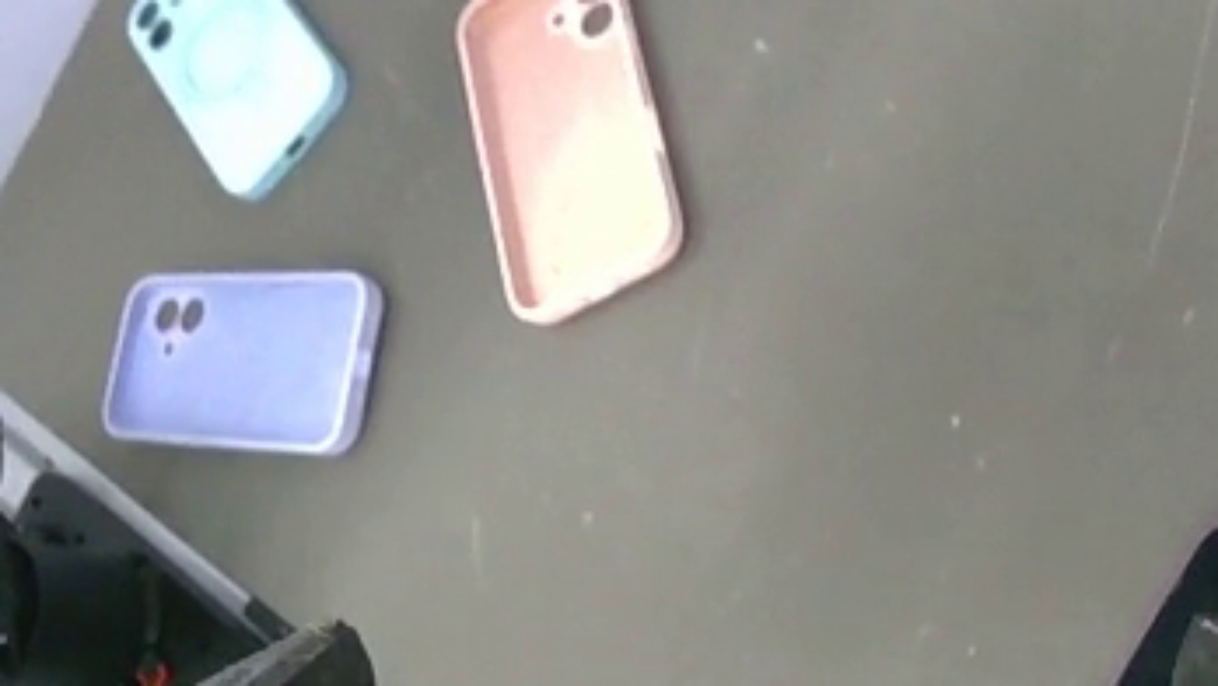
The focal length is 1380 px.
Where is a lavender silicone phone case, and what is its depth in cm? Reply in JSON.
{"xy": [225, 358], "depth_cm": 59.5}
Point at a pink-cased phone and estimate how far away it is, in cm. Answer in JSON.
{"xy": [575, 166], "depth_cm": 53.3}
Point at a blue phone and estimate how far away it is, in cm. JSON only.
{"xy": [250, 78], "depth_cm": 62.0}
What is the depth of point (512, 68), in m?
0.56
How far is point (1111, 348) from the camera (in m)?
0.42
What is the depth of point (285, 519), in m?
0.56
